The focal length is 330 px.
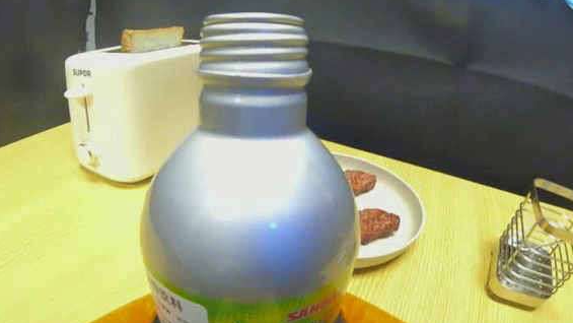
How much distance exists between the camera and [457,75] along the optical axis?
0.44 metres

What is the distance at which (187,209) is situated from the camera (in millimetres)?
74

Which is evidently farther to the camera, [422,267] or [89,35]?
[89,35]

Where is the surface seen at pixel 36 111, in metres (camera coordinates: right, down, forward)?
(-0.708, -0.169, 0.741)

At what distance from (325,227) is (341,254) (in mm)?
12

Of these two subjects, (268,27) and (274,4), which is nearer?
(268,27)

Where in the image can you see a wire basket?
(540, 250)

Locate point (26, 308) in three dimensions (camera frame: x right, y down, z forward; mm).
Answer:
(-198, 134, 174)

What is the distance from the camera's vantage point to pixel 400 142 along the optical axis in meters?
0.52

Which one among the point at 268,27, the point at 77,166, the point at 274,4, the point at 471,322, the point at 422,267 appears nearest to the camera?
the point at 268,27

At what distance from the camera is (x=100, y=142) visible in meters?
0.33

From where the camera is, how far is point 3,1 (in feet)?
1.68

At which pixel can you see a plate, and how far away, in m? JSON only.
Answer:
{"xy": [392, 206], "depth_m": 0.323}

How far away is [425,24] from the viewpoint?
42.9 centimetres

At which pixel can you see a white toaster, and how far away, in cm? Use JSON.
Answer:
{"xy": [128, 109], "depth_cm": 31.4}

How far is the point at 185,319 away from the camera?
8.1cm

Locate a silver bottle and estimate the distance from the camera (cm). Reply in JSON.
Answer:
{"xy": [248, 210], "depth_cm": 7.3}

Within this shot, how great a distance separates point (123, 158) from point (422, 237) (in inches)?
12.86

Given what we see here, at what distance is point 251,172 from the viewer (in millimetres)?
77

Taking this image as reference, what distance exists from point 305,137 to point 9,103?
0.96m

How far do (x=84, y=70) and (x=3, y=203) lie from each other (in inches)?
8.58

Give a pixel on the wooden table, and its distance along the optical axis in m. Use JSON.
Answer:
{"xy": [17, 241], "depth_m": 0.242}
